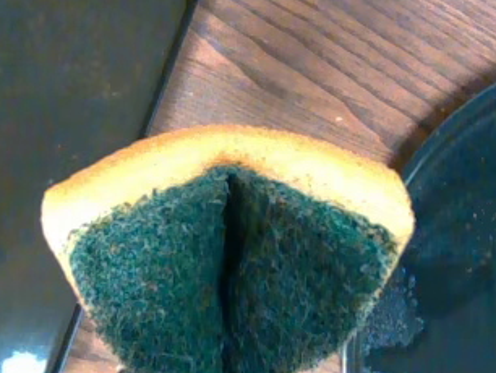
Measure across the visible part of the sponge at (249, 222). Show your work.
Physical size: about 3.9 cm
Endpoints: (106, 341), (339, 149)
Apparent size = sqrt((339 - 106)^2 + (341 - 149)^2) = 302 px
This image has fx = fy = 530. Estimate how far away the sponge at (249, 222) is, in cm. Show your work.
Depth = focal length * physical size / apparent size = 530 * 3.9 / 302 = 6.8 cm
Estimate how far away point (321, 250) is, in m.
0.065
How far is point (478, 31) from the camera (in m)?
0.328
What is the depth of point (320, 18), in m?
0.318
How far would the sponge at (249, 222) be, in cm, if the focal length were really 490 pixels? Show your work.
Depth = focal length * physical size / apparent size = 490 * 3.9 / 302 = 6.3 cm
